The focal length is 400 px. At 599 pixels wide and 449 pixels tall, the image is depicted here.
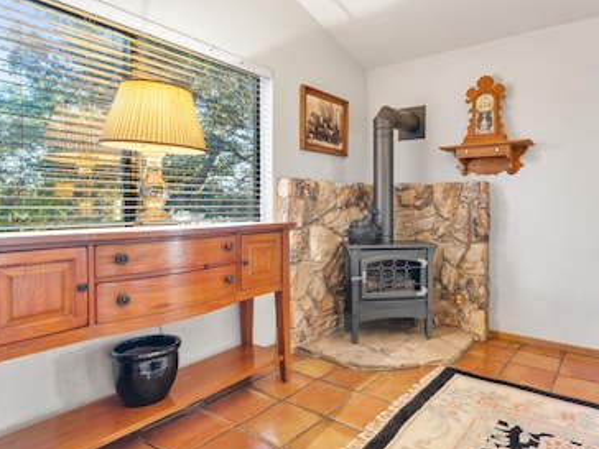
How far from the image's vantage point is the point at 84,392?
1.95 metres

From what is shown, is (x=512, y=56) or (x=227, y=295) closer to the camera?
(x=227, y=295)

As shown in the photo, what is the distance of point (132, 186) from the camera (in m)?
2.13

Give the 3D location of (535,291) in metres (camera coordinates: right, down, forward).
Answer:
(1.70, 0.48, 2.64)

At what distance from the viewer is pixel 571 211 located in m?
2.44

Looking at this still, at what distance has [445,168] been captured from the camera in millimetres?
3056

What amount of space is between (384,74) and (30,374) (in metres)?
3.06

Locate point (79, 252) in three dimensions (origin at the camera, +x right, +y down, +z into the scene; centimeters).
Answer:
(-70, 8, 147)

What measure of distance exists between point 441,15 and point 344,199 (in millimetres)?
1516

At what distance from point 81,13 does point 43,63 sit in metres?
0.29

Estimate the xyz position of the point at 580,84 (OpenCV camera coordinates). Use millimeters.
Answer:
(1888, -940, 2365)

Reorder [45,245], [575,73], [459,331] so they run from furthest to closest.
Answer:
1. [459,331]
2. [575,73]
3. [45,245]

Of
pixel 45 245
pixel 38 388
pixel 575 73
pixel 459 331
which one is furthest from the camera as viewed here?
pixel 459 331

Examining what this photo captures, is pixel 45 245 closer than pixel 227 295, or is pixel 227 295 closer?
pixel 45 245

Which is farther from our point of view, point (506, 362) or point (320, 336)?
point (320, 336)

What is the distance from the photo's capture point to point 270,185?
2709 mm

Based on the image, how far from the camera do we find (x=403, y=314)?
2.74 meters

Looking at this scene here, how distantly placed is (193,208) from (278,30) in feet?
4.43

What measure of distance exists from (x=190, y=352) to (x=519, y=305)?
86.9 inches

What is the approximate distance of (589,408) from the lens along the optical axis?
5.82 ft

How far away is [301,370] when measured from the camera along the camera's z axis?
246 cm

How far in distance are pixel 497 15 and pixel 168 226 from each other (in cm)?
246

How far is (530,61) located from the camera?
2.57 m
